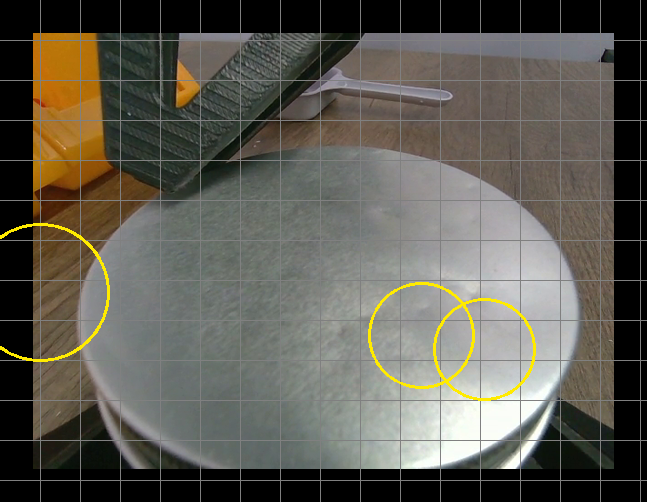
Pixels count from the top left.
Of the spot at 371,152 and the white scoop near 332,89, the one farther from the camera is the white scoop near 332,89.
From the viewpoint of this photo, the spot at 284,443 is 4.3 centimetres away.
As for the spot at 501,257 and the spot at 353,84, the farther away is the spot at 353,84.
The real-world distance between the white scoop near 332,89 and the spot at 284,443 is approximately 29.6 centimetres.
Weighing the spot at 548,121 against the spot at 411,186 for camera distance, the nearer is the spot at 411,186.
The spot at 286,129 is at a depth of 28.1 centimetres.
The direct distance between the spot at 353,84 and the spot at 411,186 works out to 25.2 centimetres.
